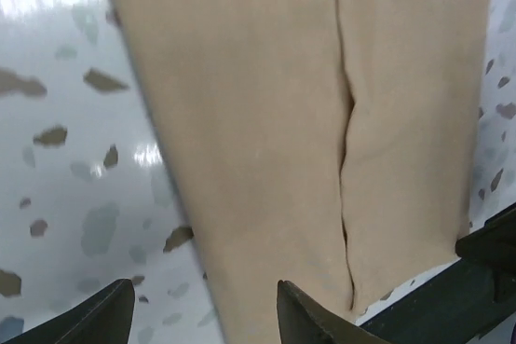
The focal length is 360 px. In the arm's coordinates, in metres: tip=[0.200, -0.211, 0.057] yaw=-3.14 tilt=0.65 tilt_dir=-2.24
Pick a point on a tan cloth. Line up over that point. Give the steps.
Tan cloth: at (275, 95)
Where the gripper would land: (167, 245)
Gap right in the picture ≈ 0.060 m
Gap up in the picture ≈ 0.074 m
Picture right, in the arm's axes = (cos(yaw), sin(yaw)) = (cos(-3.14), sin(-3.14)) = (-1.000, -0.002)
Picture up, in the arm's axes = (-sin(yaw), cos(yaw)) = (0.002, -1.000)
Move = gap right · picture right + gap up · picture up = 0.060 · (-1.000, -0.002) + 0.074 · (0.002, -1.000) = (-0.060, -0.074) m
Goal = tip + move = (0.200, -0.211) + (-0.060, -0.074) = (0.140, -0.285) m
Length of the move = √((-0.060)² + (-0.074)²) = 0.095 m
Lined up before the move (within 0.02 m)? 0.095 ≥ 0.02, so no
